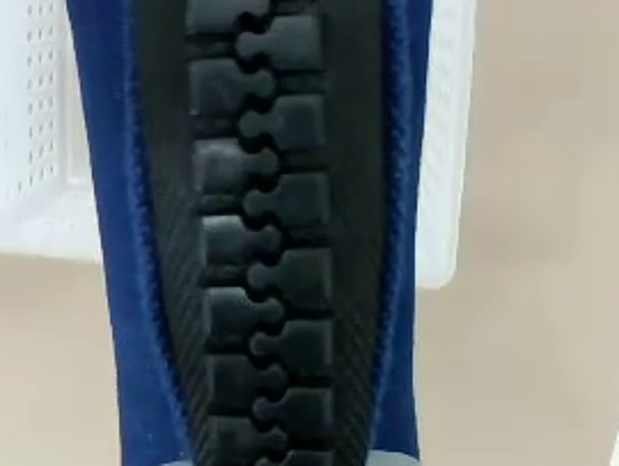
(1) Seen from the camera, which is farther off, the surface at (478,386) or the surface at (358,198)? Use a full sentence.
Solution: Between the surface at (478,386) and the surface at (358,198), the more distant from the lens is the surface at (478,386).
(2) Give the 3D distance separating the surface at (170,37) and the surface at (99,368). Report lengths in centimetres. Use a full sentence.
Solution: The surface at (170,37) and the surface at (99,368) sit about 41.7 centimetres from each other.
(3) Depth to the surface at (425,435), please. Report lengths in centimetres. Use a full sentence.
Solution: The z-distance from the camera to the surface at (425,435) is 46.4 centimetres.
(4) Which one is less deep in the scene, the surface at (170,37) or the surface at (99,368)? Use a full sentence.
Solution: Comparing how far the surface at (170,37) and the surface at (99,368) are from the camera, the nearer is the surface at (170,37).
(5) From where this photo was taken, how far away is the surface at (342,233), in centimetres? Use a full sentence.
Solution: The depth at the surface at (342,233) is 7.8 centimetres.
(6) Measure the straight-line distance from the surface at (478,386) to the surface at (425,435). Report lengths in centimetres. Use a full sentence.
Solution: The surface at (425,435) lies at a distance from the surface at (478,386) of about 4.2 centimetres.
(7) distance camera the surface at (555,40)
Report lengths in centimetres. Use a full sentence.
Solution: The camera is separated from the surface at (555,40) by 39.5 centimetres.
